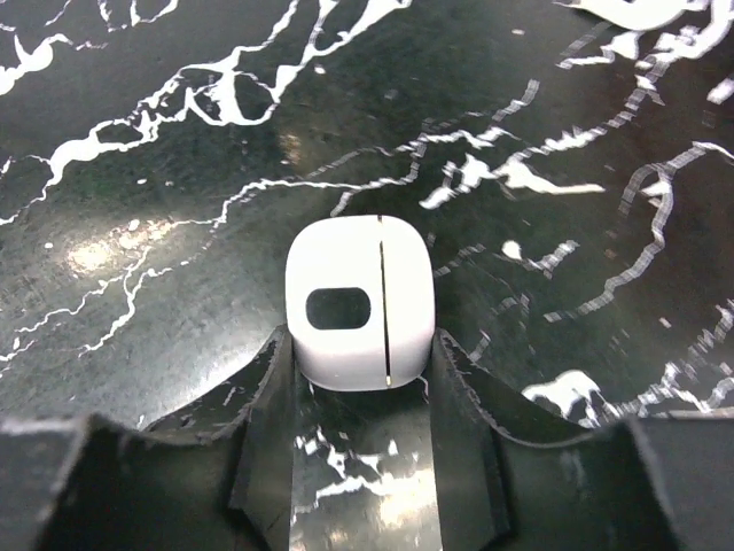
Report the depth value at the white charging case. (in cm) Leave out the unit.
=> 12.8
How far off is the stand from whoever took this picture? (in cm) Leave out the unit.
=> not in view
